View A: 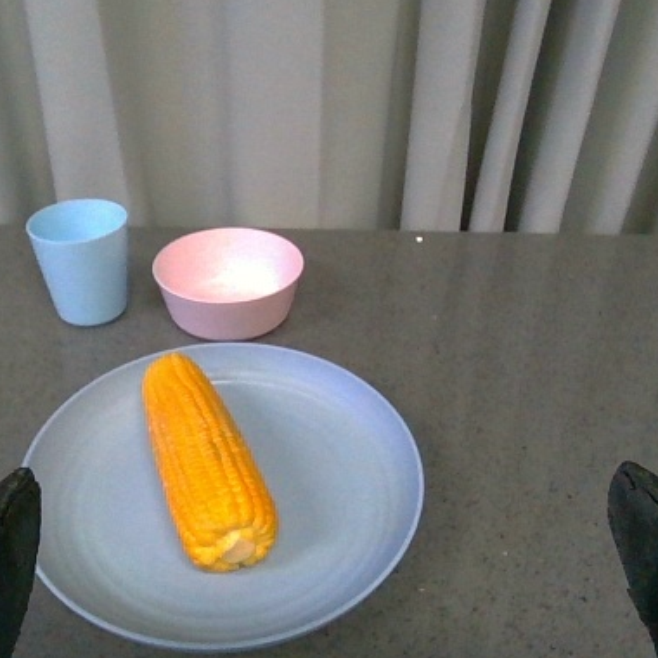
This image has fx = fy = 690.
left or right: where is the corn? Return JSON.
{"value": "left"}
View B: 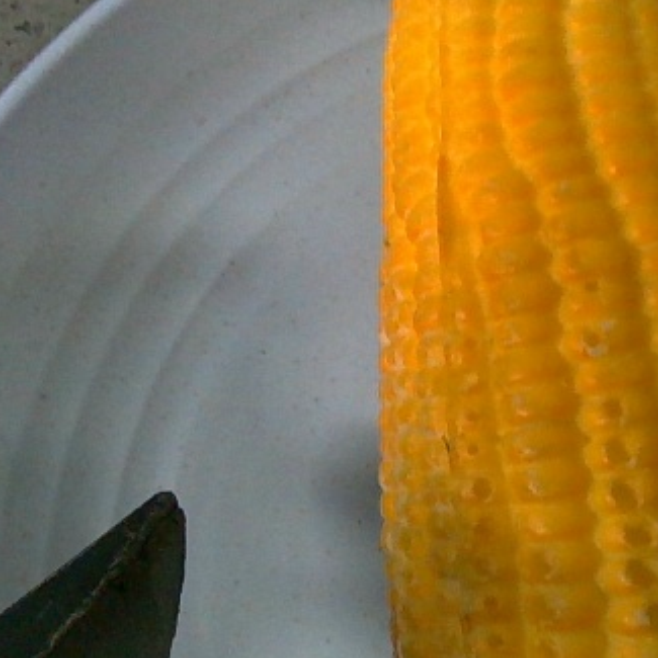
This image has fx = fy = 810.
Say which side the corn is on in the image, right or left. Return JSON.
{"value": "right"}
